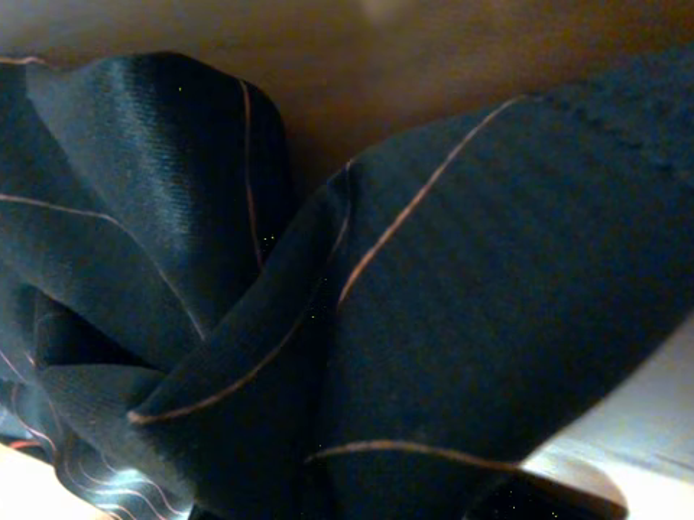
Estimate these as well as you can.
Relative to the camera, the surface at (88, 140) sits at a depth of 0.076 m.
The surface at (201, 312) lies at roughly 0.076 m from the camera.
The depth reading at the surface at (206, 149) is 0.069 m.
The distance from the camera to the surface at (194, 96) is 0.068 m.
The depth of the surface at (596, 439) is 0.074 m.
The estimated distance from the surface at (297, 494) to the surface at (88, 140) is 0.065 m.
